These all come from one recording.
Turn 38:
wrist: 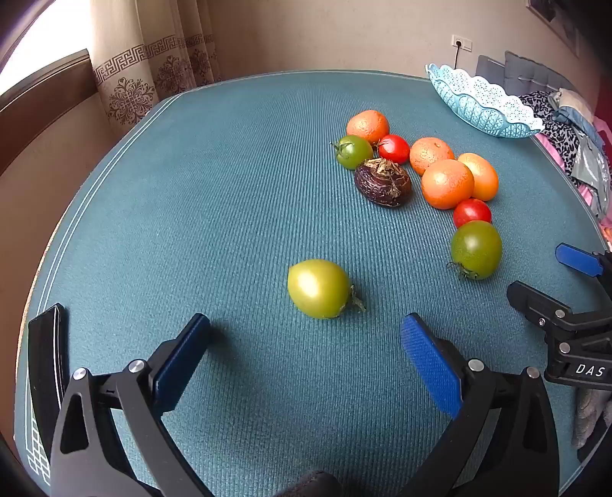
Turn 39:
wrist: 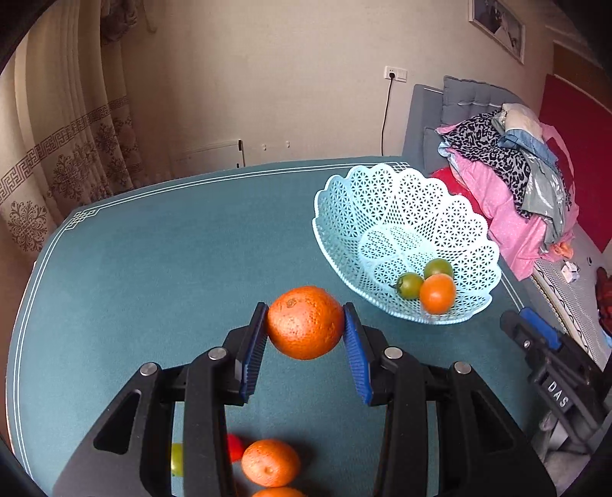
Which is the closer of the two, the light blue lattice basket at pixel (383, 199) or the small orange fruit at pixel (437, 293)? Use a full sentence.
In the comparison between the light blue lattice basket at pixel (383, 199) and the small orange fruit at pixel (437, 293), the closer to the camera is the small orange fruit.
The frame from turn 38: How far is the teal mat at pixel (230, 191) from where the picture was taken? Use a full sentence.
The camera is separated from the teal mat at pixel (230, 191) by 169 mm.
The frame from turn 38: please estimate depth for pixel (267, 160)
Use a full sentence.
The estimated depth of pixel (267, 160) from the camera is 190 mm.
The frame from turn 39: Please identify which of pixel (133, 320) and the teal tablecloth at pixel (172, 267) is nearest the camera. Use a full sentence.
Between pixel (133, 320) and the teal tablecloth at pixel (172, 267), the one closer to the camera is pixel (133, 320).
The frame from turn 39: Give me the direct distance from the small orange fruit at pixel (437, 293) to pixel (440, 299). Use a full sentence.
Taking depth into account, the small orange fruit at pixel (437, 293) and pixel (440, 299) are 7 mm apart.
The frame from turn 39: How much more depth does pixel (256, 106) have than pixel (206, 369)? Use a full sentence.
Along the optical axis, pixel (256, 106) is offset behind pixel (206, 369) by 1026 mm.
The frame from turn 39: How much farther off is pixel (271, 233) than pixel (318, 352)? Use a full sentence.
With pixel (318, 352) set to zero depth, pixel (271, 233) sits at 192 mm.
